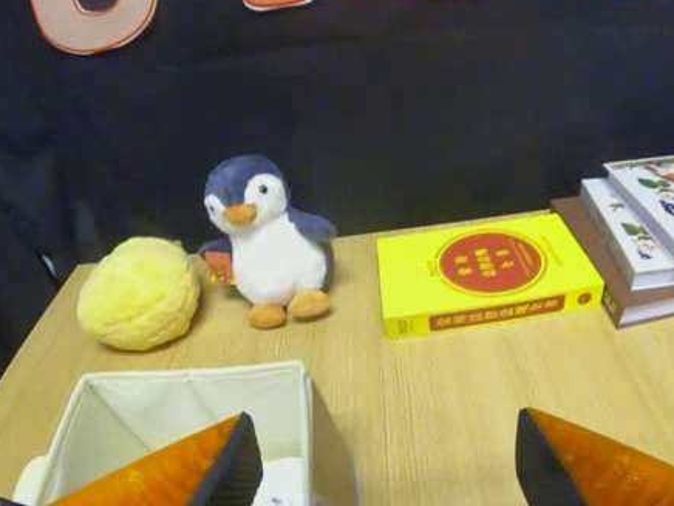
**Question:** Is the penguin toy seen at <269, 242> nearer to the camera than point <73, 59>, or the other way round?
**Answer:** The penguin toy seen at <269, 242>.

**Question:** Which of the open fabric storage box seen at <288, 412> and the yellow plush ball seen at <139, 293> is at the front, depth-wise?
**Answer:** The open fabric storage box is the nearer one.

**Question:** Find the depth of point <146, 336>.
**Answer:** 58.9cm or so.

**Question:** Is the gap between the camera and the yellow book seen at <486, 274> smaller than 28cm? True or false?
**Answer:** false

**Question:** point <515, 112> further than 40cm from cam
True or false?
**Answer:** true

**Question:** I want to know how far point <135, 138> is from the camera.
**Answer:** Its depth is about 82.3cm.

